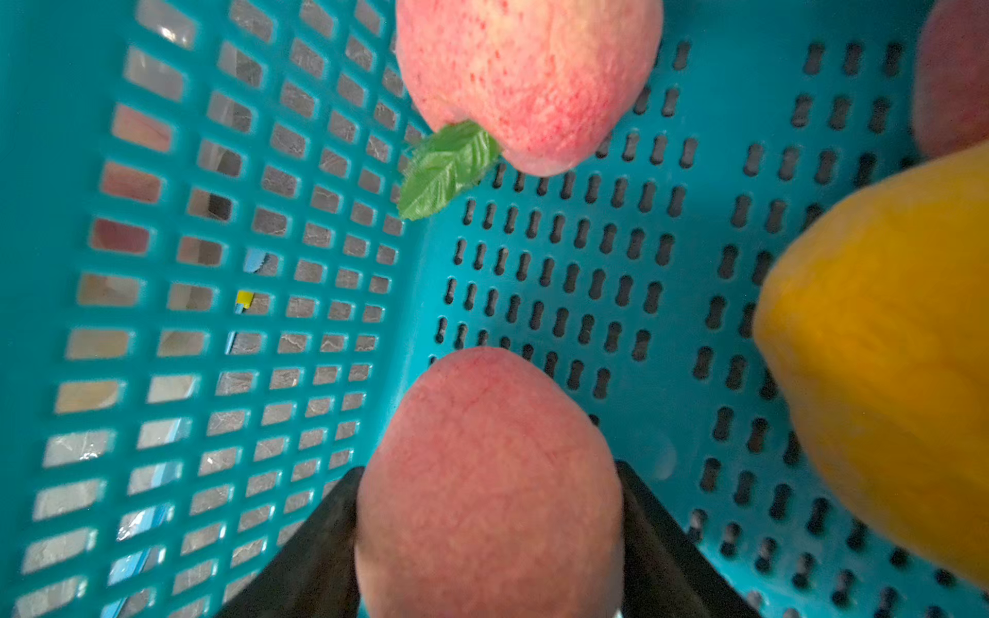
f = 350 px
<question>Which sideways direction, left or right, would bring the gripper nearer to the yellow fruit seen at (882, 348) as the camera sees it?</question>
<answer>right</answer>
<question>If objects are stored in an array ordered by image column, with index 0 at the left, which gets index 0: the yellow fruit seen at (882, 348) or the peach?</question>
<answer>the peach</answer>
